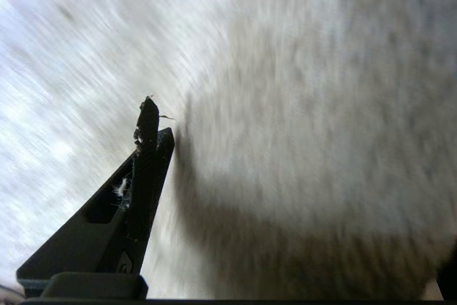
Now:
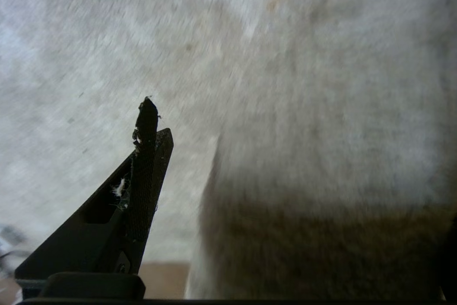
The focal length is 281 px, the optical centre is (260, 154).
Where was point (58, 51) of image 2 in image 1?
out of view
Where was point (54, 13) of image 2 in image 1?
out of view
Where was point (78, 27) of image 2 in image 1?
out of view
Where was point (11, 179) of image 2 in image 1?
out of view
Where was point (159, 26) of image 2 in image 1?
out of view
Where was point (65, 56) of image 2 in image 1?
out of view
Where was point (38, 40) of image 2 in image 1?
out of view
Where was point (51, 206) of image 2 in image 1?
out of view
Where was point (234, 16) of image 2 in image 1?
out of view
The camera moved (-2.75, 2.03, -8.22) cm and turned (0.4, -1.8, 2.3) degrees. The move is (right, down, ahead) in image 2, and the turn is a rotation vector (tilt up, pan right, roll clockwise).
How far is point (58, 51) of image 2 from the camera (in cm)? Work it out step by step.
Match in image 1: out of view, so can't triangulate
Estimated depth ≈ 27.4 cm
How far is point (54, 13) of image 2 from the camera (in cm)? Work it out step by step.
Match in image 1: out of view, so can't triangulate
Estimated depth ≈ 24.6 cm
